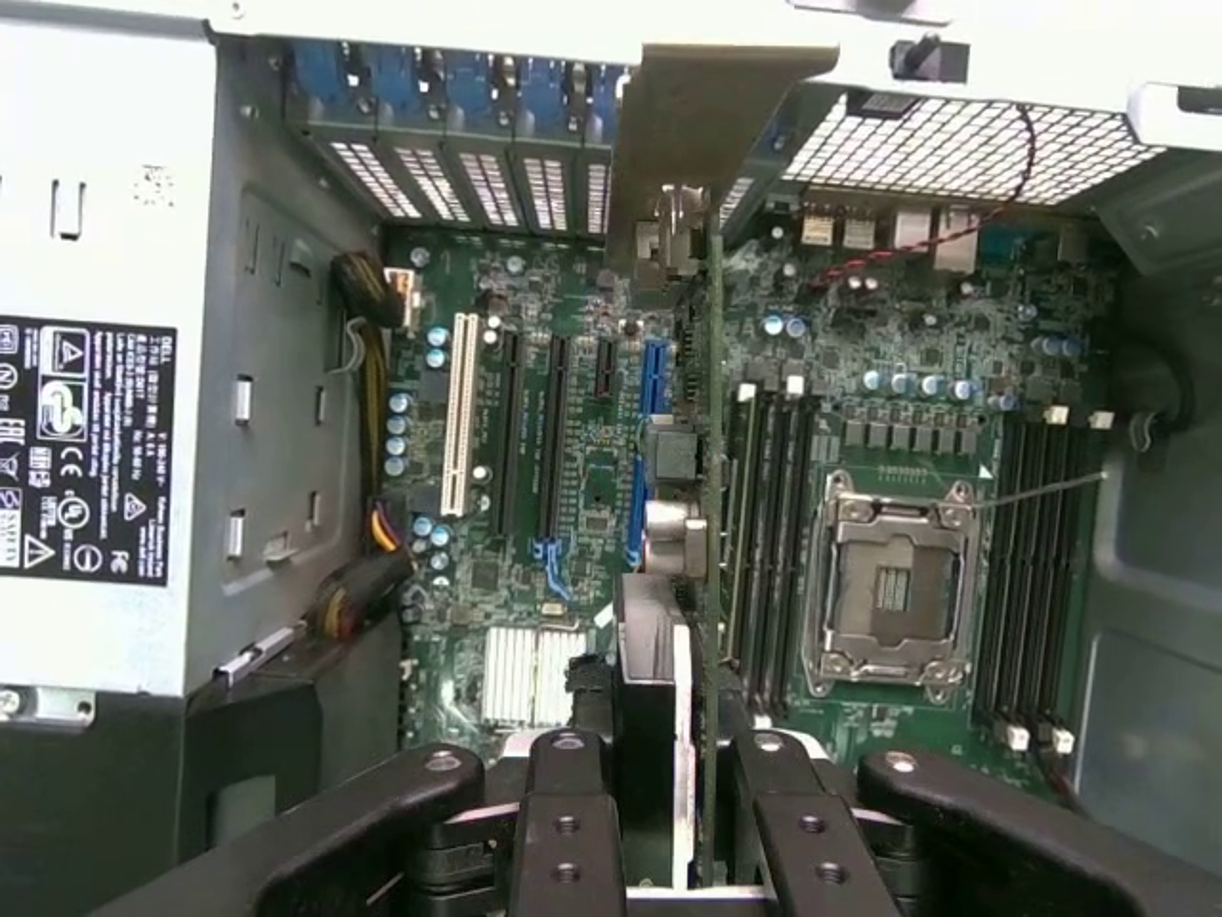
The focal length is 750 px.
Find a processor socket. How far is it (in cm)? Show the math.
Location: (892, 558)
Edge pixels: (883, 683), (900, 496)
Apparent size = sqrt((900 - 883)**2 + (683 - 496)**2) = 188 px
Physical size ~ 8.4 cm
Depth = focal length * physical size / apparent size = 750 * 8.4 / 188 = 33.5 cm
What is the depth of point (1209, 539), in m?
0.281
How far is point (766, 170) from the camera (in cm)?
22.7
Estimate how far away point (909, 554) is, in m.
0.334
